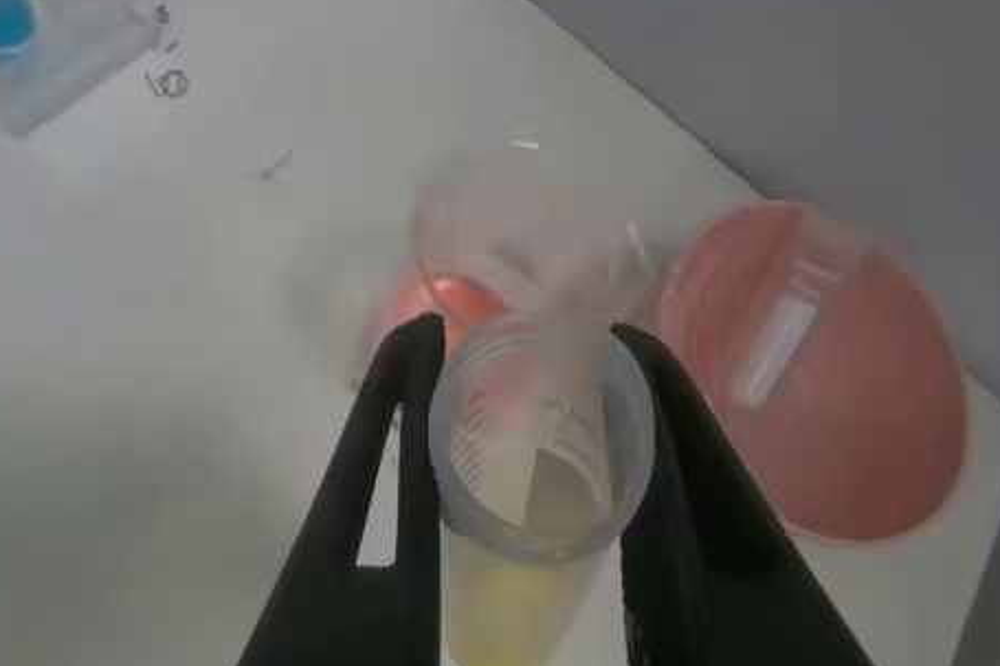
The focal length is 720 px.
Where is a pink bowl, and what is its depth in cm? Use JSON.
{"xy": [851, 442], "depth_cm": 33.6}
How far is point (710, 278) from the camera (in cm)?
33.0
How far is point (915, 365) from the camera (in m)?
0.323
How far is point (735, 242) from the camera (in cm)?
31.9
